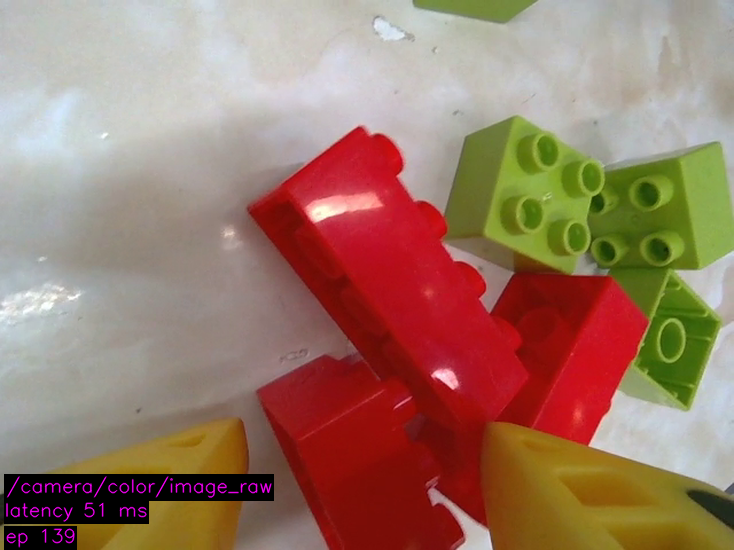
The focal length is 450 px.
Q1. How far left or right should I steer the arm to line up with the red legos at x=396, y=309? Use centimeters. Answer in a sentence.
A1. The left/right gap between the gripper fingers and the red legos at x=396, y=309 measures 0.6 centimeters right.

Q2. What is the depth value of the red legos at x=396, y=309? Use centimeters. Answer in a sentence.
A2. The depth of the red legos at x=396, y=309 is 8.3 centimeters.

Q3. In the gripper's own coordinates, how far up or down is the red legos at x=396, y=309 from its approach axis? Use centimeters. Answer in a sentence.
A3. Seen from the wrist camera, the red legos at x=396, y=309 sits off the gripper axis vertically, at 3.0 centimeters up.

